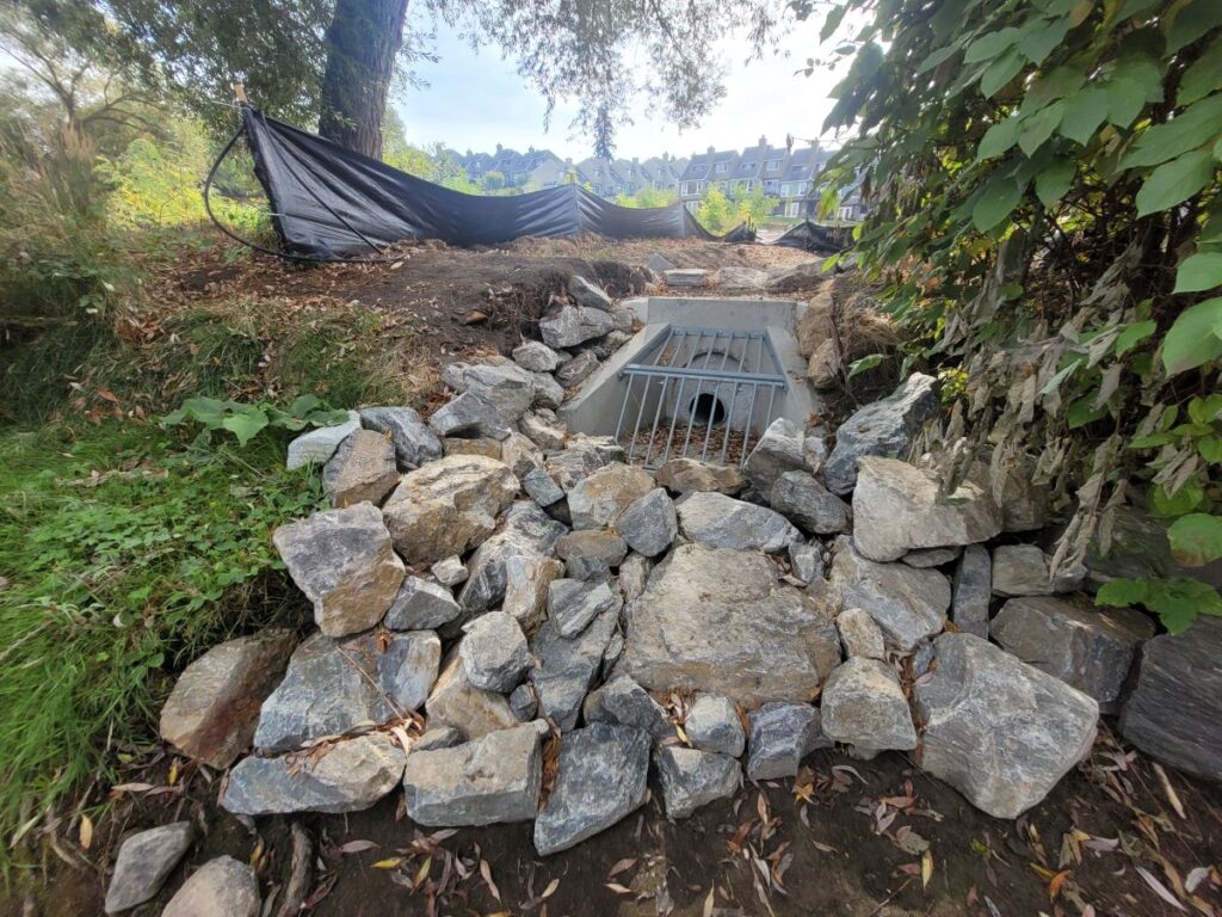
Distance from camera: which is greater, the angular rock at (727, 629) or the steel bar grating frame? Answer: the steel bar grating frame
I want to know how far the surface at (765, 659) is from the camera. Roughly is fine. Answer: about 1.9 meters
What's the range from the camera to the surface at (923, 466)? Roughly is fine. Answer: about 2.1 meters
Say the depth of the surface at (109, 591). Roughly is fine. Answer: about 1.8 meters
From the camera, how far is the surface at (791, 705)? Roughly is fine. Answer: about 1.8 meters
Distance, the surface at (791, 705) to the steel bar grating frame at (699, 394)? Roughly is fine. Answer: about 2.3 meters
